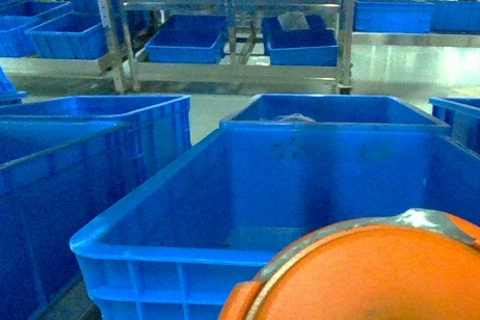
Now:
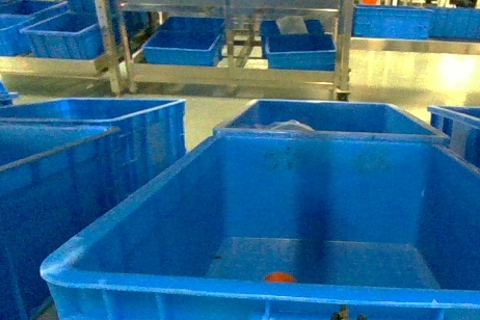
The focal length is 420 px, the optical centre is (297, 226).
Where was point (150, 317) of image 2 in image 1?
[170, 287]
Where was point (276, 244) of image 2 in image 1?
[283, 233]
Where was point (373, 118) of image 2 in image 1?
[376, 110]
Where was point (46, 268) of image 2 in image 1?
[75, 243]
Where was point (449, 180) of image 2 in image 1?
[450, 166]
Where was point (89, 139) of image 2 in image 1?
[100, 133]
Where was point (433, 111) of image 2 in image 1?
[435, 103]
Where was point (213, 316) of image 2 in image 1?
[229, 284]
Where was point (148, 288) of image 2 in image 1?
[169, 258]
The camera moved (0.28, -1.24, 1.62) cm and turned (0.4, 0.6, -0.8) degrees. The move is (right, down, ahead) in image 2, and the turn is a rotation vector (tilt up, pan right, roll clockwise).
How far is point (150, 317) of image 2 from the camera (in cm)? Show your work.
Same point in image 1: (170, 287)
Lens distortion: small
Corrected for the turn = (170, 287) rotated by (-0.4, -0.6, 0.8) degrees = (164, 288)
Shift in y = 288 - 317 = -29 px
Pixels from centre = 288 - 226 = 62 px
Depth = (focal length × move down - pixels from centre × move ahead) / shift = (420 × (-1.24) - 62 × 1.62) / (-29) = (-520.8 - 100.44) / (-29) = -621.24 / (-29) = 21.4 cm
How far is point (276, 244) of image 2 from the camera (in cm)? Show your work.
Same point in image 1: (283, 233)
Lens distortion: small
Corrected for the turn = (283, 233) rotated by (-0.4, -0.6, 0.8) degrees = (278, 236)
Shift in y = 236 - 244 = -8 px, too small to triangulate
Depth ≈ 62.4 cm
